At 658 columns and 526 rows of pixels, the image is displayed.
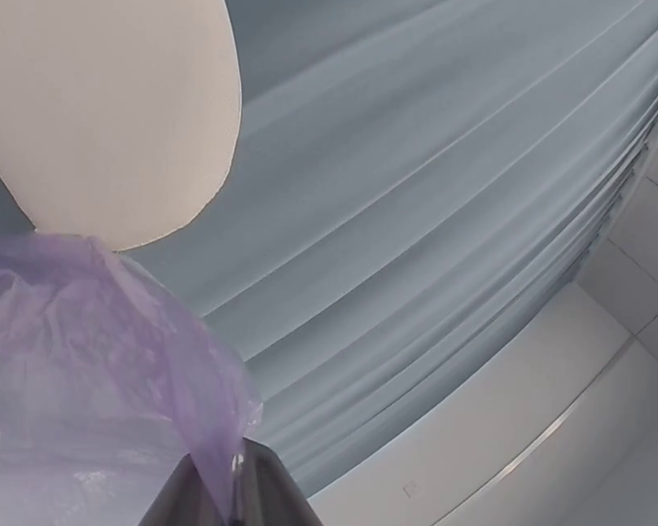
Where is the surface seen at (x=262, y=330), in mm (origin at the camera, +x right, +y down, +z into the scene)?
(-98, 102, 630)

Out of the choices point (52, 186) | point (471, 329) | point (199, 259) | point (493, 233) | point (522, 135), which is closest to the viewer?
point (52, 186)

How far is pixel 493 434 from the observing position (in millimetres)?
2579

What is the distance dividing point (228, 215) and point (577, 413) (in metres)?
2.859

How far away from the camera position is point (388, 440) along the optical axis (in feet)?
8.497

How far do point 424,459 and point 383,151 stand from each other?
2.537 metres

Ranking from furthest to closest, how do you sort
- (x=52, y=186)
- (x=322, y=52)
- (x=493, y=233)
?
(x=493, y=233), (x=322, y=52), (x=52, y=186)

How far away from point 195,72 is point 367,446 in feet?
7.845

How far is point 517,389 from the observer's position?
2659 mm

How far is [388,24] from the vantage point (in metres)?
0.365

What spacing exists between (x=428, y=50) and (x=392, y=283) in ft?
1.476

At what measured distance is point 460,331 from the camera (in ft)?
4.966

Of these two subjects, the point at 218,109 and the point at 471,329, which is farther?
the point at 471,329

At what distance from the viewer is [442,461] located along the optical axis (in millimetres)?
2567

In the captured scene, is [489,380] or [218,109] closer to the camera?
[218,109]

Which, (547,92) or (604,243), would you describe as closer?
(547,92)

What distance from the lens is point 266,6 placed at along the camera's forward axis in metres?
0.328

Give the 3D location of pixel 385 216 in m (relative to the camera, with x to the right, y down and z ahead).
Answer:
(0.088, -0.070, 0.659)

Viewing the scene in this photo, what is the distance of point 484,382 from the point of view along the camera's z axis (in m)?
2.712

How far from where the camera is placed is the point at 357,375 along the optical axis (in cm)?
113.8

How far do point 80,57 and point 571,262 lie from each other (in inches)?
100.85

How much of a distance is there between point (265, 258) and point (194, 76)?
30.1cm

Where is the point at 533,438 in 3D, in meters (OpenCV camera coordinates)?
(1.310, 1.079, 2.525)
